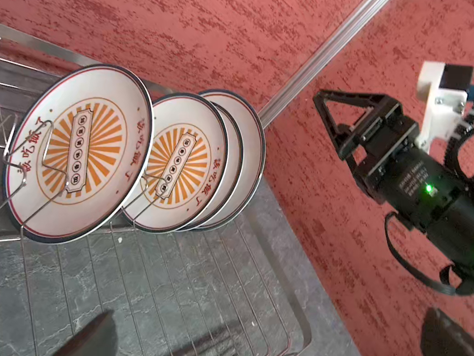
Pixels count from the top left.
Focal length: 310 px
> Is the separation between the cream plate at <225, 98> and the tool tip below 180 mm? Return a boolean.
False
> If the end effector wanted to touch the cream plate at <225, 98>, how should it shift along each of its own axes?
59 mm to the left; 52 mm down; 380 mm forward
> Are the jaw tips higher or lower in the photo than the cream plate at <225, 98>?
Lower
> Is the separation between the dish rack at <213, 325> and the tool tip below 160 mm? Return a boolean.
False
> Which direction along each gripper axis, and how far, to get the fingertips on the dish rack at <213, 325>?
73 mm to the left; 302 mm down; 218 mm forward
